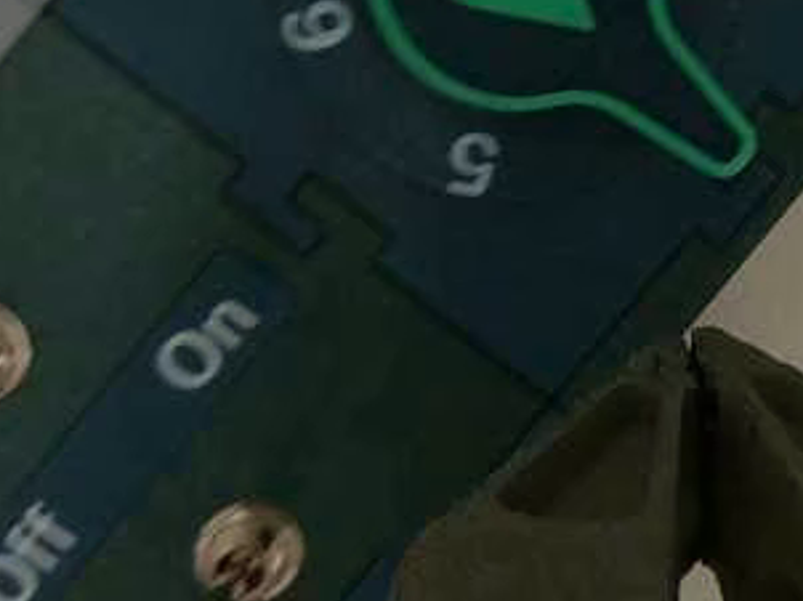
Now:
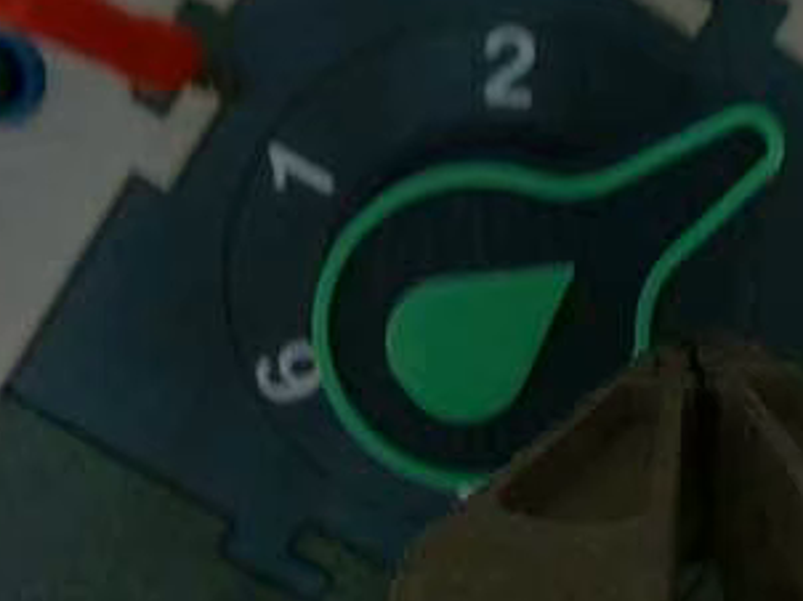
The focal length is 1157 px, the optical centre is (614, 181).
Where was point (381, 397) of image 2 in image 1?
[423, 11]
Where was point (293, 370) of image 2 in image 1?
[320, 24]
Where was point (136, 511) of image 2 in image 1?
[153, 144]
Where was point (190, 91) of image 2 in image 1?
out of view
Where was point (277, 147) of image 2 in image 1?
out of view
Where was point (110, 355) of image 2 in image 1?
out of view
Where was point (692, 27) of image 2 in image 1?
out of view
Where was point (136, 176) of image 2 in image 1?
out of view
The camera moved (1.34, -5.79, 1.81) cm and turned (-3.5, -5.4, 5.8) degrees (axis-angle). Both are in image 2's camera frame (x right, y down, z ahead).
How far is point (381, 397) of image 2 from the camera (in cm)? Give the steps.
Same point in image 1: (423, 11)
Lens distortion: small
Corrected for the turn = (423, 11) rotated by (3.5, 5.4, -5.8) degrees = (512, -45)
Parallax in y = -45 - 397 = -442 px
Pixels from centre = -45 - 181 = -226 px
Depth = (focal length × move down - pixels from centre × move ahead) / parallax = (1157 × (-5.79) - (-226) × 1.81) / (-442) = (-6699.03 - (-409.06)) / (-442) = -6289.97 / (-442) = 14.2 cm
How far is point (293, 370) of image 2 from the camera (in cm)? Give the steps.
Same point in image 1: (320, 24)
Lens distortion: small
Corrected for the turn = (320, 24) rotated by (3.5, 5.4, -5.8) degrees = (414, -20)
Parallax in y = -20 - 370 = -390 px
Pixels from centre = -20 - 181 = -201 px
Depth = (focal length × move down - pixels from centre × move ahead) / parallax = (1157 × (-5.79) - (-201) × 1.81) / (-390) = (-6699.03 - (-363.81)) / (-390) = -6335.22 / (-390) = 16.2 cm
